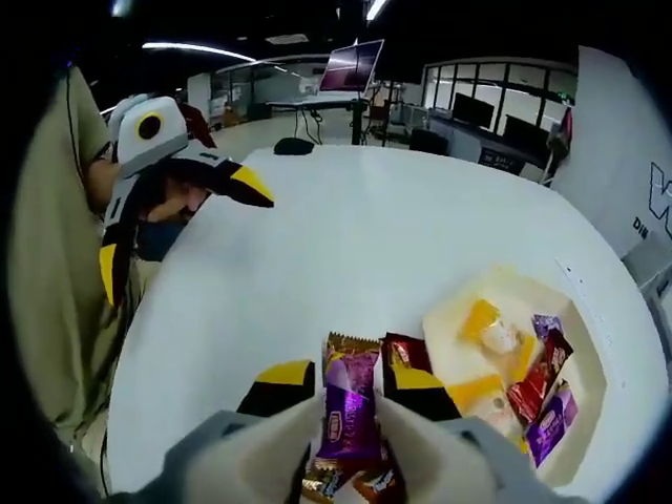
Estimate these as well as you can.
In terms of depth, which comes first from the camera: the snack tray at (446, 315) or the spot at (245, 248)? snack tray at (446, 315)
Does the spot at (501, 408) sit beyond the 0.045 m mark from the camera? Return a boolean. true
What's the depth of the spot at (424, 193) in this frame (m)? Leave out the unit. 0.34
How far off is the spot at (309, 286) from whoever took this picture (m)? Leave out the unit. 0.19
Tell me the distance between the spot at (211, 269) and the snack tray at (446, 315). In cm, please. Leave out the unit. 22
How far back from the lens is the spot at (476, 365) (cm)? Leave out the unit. 13
